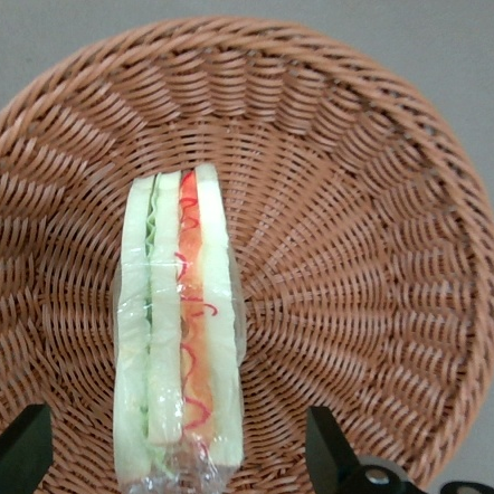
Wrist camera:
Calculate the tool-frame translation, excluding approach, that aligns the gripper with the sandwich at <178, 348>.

Left by 0.2 cm, then up by 2.2 cm

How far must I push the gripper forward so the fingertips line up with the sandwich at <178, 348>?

~0.9 cm

